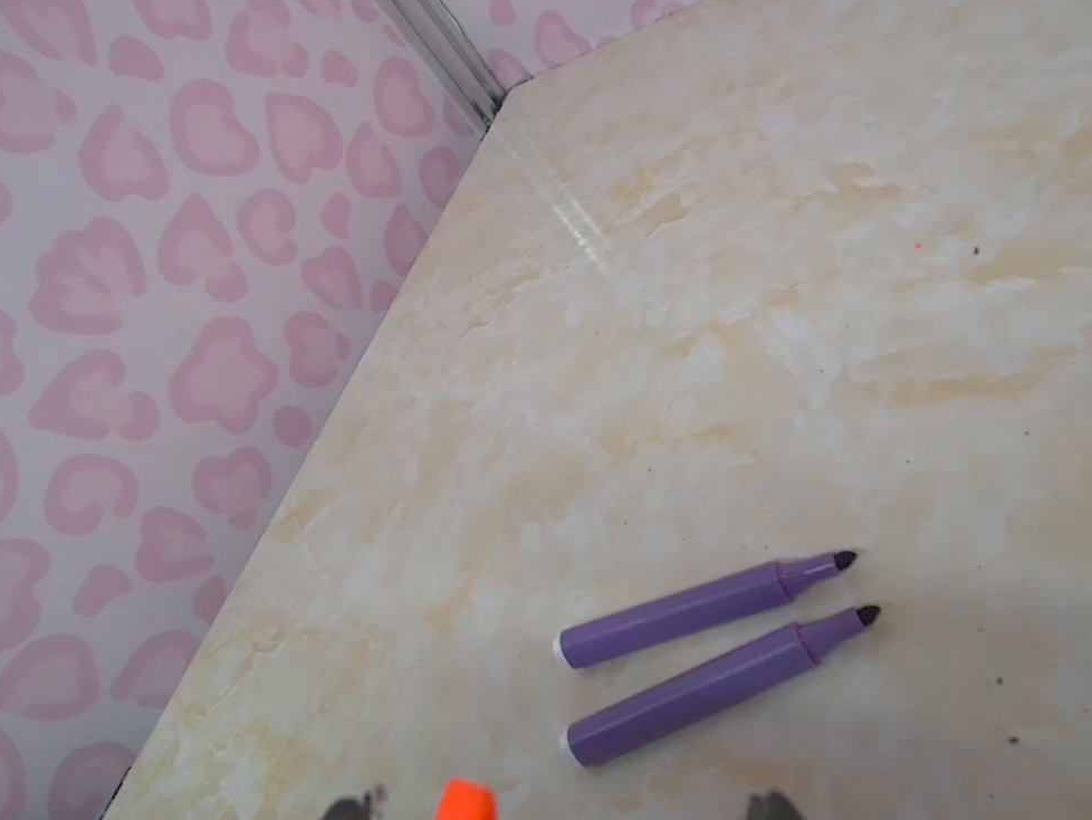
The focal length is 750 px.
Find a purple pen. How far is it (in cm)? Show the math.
Pixel: (792, 648)
Endpoints: (570, 753), (879, 610)
Span in the image = √((879 - 570)² + (753 - 610)²) = 340 px
True span ≈ 11.8 cm
Depth = focal length · true span / span in the image = 750 · 11.8 / 340 = 26.0 cm
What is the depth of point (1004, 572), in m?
0.231
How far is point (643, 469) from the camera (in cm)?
34.7
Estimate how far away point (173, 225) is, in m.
0.588
